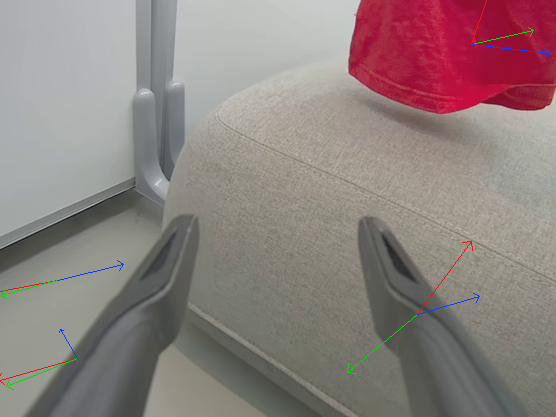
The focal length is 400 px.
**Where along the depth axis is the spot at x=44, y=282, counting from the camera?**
567 mm

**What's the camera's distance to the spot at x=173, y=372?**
498 mm

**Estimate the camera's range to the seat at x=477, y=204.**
310 mm

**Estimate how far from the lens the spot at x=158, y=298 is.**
73 mm

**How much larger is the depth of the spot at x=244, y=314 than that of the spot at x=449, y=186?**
83 mm

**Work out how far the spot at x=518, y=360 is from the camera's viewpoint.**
282 mm

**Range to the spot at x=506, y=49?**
321 mm

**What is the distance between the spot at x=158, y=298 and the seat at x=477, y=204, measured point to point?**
297 mm

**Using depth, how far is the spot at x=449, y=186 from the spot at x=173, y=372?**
395 mm

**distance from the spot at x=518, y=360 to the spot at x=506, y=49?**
241 mm

